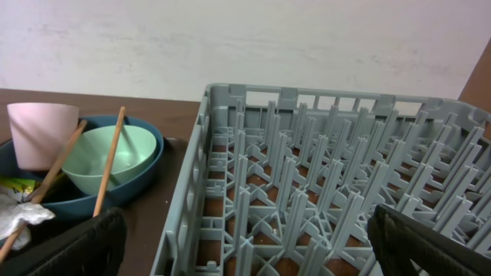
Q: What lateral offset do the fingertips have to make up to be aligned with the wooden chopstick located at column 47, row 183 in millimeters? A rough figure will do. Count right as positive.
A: -207
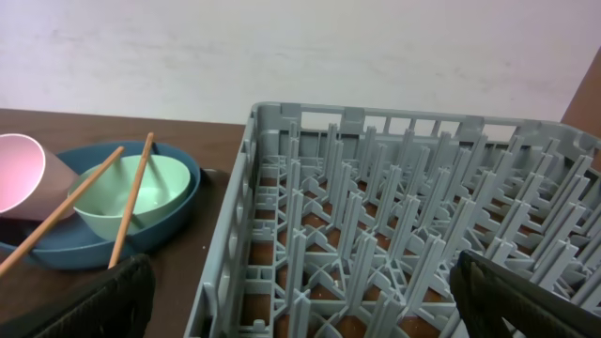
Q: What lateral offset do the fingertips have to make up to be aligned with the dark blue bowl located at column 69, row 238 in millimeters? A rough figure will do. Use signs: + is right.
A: -242
